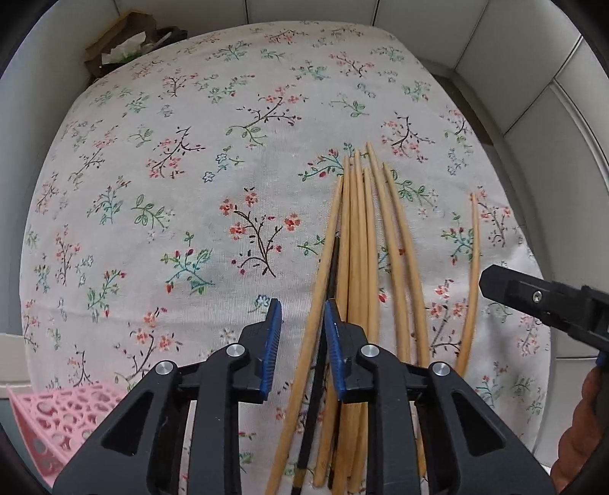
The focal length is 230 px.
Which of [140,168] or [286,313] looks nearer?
[286,313]

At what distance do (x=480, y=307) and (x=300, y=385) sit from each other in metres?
0.143

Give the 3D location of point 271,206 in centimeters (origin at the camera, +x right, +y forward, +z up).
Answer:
(-2.2, 15.5, 2.8)

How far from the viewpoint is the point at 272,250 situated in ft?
0.483

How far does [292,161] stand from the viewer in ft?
0.538

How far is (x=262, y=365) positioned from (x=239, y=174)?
13.1 cm

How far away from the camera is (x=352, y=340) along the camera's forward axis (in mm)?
86

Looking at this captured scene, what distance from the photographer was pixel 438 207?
0.160 meters

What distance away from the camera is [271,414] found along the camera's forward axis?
4.68 inches

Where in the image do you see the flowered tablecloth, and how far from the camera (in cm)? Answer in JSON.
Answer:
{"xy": [190, 171], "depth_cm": 15.9}

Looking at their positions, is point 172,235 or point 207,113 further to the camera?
point 207,113

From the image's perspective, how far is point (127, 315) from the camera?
0.129m

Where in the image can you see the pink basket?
(57, 419)

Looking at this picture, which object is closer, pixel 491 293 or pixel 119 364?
pixel 491 293

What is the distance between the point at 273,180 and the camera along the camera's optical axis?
159mm

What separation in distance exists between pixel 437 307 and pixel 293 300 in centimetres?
9.9

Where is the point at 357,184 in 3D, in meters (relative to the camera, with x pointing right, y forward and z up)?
(0.038, 0.160, 0.046)

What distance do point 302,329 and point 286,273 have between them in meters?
0.036

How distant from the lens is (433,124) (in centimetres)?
18.4
